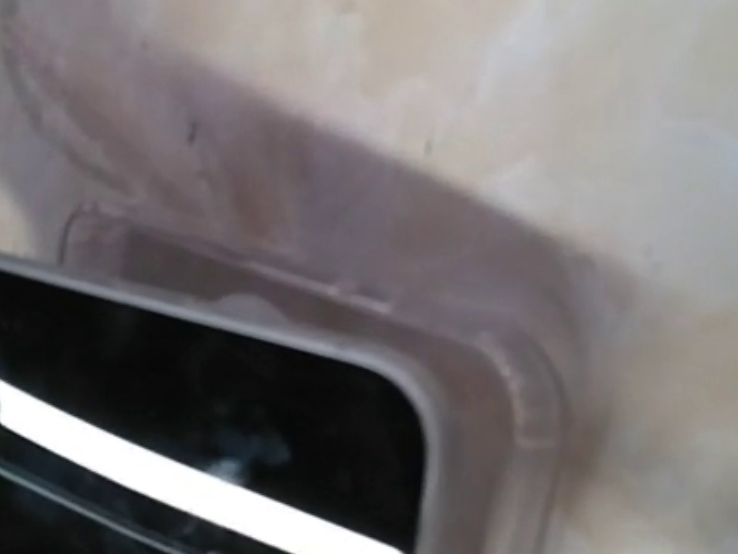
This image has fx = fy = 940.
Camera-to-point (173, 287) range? approx. 20.8 cm
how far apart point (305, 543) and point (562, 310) approx. 4.8 cm
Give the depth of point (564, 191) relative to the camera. approx. 13.3 cm
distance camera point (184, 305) approx. 13.3 cm
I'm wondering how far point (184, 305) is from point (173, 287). approx. 7.7 cm
